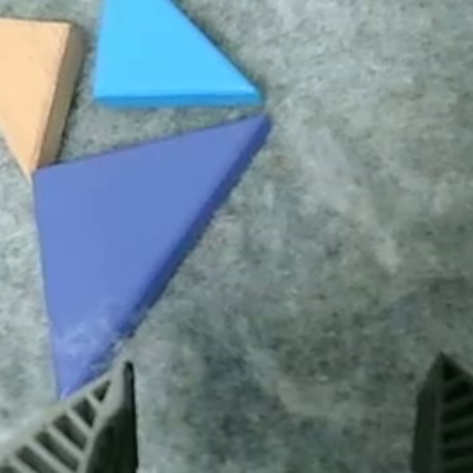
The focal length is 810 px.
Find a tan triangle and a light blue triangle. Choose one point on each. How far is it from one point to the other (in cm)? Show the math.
Tan triangle: pixel (24, 61), depth ≈ 15.0 cm
Light blue triangle: pixel (157, 61), depth ≈ 14.4 cm
Gap across the image ≈ 2.5 cm
Depth gap = 15.0 - 14.4 = 0.6 cm
Distance = √(gap across the image² + depth gap²) = √(2.5² + 0.6²) = 2.6 cm
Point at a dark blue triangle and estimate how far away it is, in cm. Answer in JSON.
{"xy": [122, 213], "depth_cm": 13.6}
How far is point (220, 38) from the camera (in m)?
0.15
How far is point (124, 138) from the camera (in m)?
0.15
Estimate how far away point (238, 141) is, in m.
0.13
